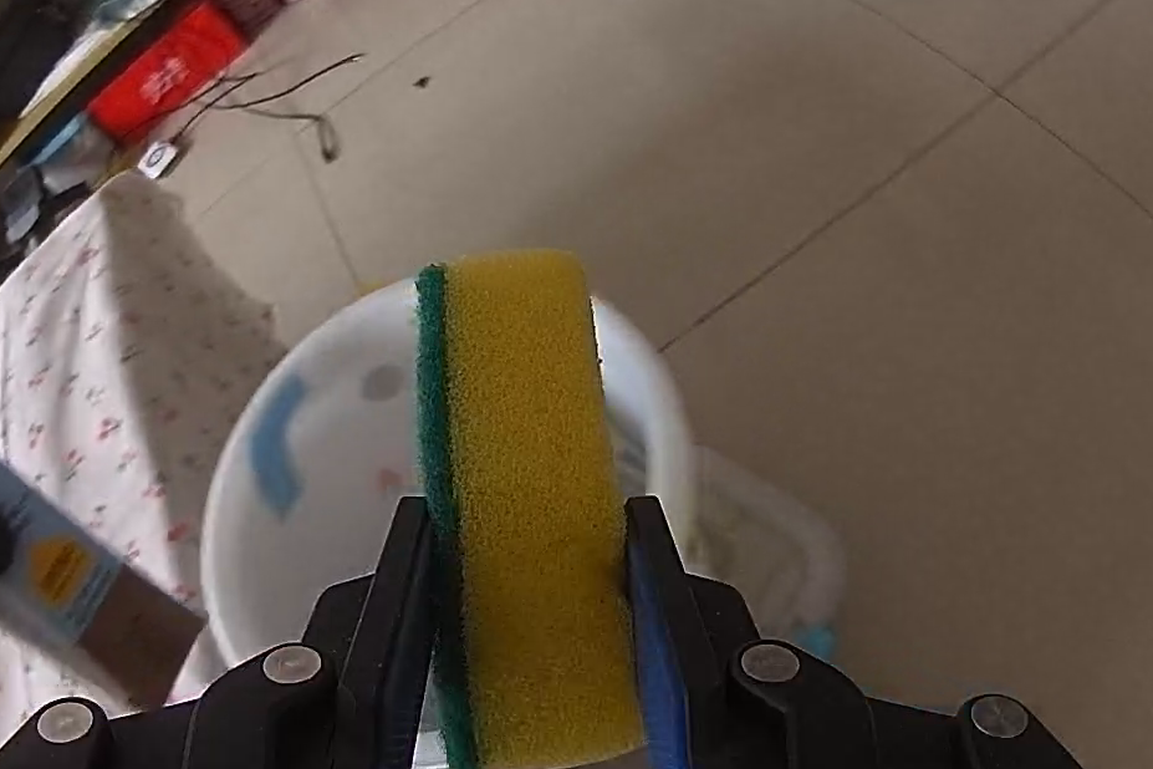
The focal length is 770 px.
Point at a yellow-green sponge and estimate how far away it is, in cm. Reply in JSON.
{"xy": [536, 682], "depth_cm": 9.7}
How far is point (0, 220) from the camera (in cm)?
110.0
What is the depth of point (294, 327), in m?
0.788
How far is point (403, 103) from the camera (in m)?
0.904
